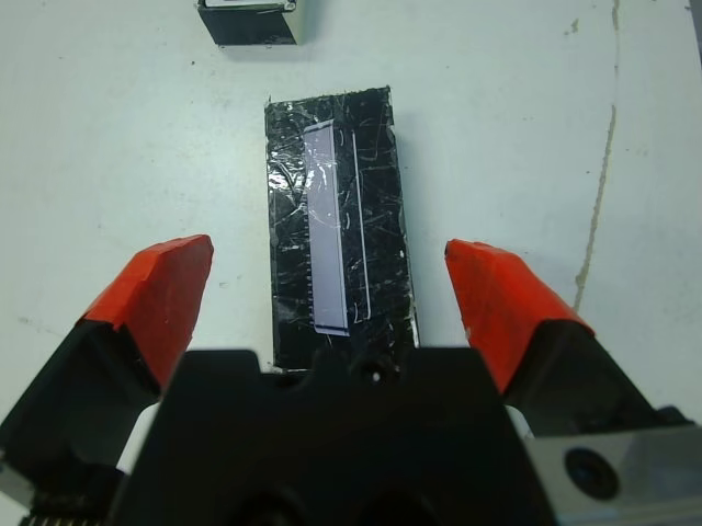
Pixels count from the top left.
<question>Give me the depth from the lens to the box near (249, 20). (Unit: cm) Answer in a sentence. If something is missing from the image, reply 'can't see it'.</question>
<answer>The distance from the camera to the box near (249, 20) comes out to 16.6 centimetres.</answer>
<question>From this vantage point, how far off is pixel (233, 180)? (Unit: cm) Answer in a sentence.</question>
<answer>Pixel (233, 180) has a depth from the camera of 16.7 centimetres.</answer>
